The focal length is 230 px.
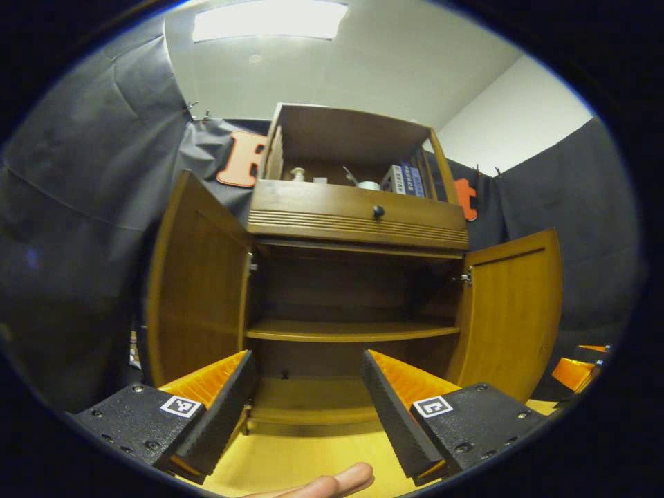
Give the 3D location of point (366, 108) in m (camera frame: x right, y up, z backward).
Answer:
(0.362, 1.485, -1.668)

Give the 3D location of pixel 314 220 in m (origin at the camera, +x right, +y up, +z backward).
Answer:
(-0.037, 0.067, -0.462)

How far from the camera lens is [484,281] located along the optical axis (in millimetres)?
435

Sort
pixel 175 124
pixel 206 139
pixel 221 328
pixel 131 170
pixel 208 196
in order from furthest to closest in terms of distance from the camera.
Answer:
pixel 206 139, pixel 175 124, pixel 131 170, pixel 221 328, pixel 208 196

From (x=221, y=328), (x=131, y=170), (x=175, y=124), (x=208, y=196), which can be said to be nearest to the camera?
(x=208, y=196)

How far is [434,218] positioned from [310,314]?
561 mm

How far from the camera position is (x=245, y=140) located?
86.1cm

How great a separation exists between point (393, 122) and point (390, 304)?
2.585 ft

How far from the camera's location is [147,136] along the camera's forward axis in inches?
17.66

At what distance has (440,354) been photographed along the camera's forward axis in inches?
21.86

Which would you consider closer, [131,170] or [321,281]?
[131,170]

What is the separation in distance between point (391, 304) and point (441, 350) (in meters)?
0.306

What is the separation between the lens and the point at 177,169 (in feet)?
2.164

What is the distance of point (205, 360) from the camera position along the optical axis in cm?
22.1

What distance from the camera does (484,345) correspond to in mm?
382

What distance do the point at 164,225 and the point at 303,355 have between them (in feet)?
2.477

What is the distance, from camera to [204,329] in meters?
0.233

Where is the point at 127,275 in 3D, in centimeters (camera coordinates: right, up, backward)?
(-57.5, -8.4, -42.2)

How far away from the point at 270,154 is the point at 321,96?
158.1 centimetres

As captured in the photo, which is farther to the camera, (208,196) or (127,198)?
(127,198)

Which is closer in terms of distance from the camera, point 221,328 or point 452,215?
point 221,328

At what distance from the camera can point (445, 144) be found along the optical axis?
5.557 feet

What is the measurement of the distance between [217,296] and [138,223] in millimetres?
471
